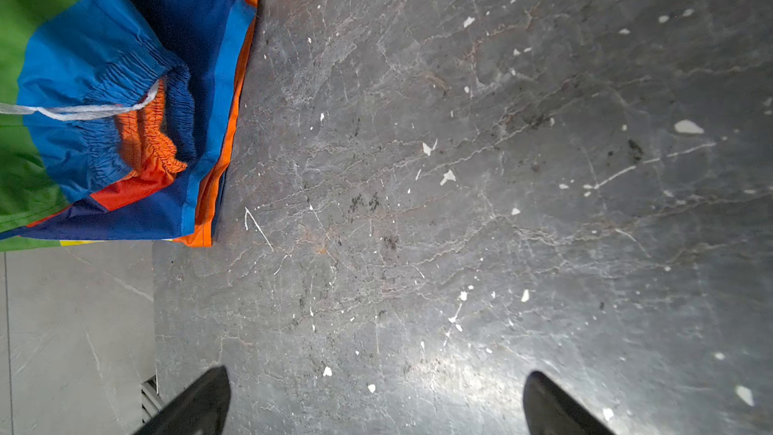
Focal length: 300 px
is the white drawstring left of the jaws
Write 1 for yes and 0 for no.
1
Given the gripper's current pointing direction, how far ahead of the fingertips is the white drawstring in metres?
0.192
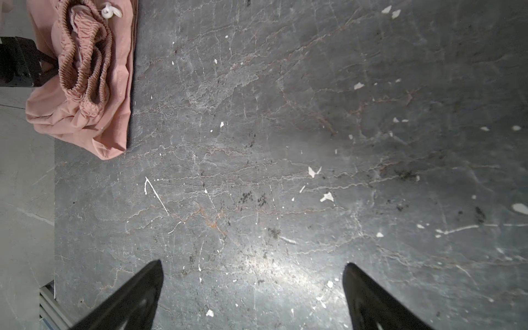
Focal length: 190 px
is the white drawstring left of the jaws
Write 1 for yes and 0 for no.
1
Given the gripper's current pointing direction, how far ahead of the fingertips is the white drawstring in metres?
0.275
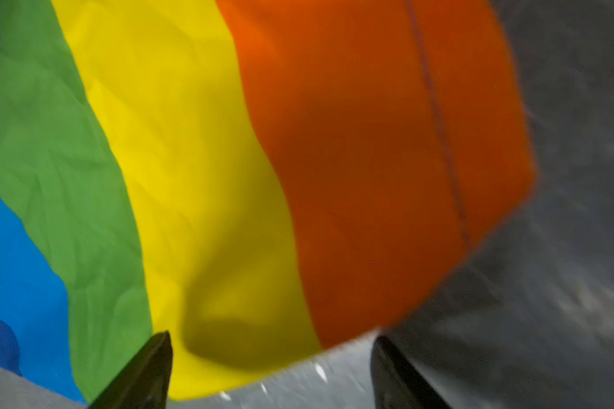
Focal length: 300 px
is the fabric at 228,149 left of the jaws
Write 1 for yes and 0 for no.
1
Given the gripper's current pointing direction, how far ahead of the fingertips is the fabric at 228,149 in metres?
0.029
